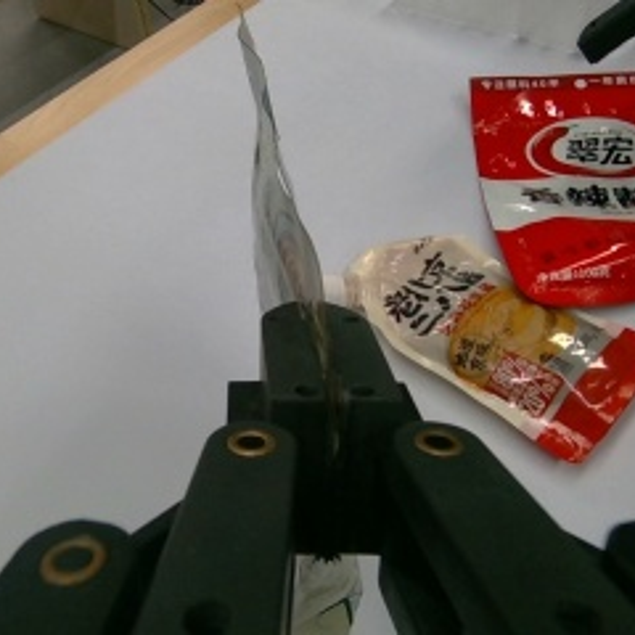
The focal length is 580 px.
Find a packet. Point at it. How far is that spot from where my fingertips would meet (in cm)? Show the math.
Where the fingertips would meet: at (298, 355), depth ≈ 11.4 cm
Packet: at (554, 366), depth ≈ 27.8 cm
Forward = object depth - fingertip depth = 27.8 - 11.4 = 16.4 cm
Right of the fingertips ≈ 13.9 cm
Down from the fingertips ≈ 1.6 cm
Straight-line distance = √(forward² + right² + down²) = √(16.4² + 13.9² + 1.6²) = 21.6 cm
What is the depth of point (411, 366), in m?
0.312
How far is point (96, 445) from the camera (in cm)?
30.8
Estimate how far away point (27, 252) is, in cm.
40.6
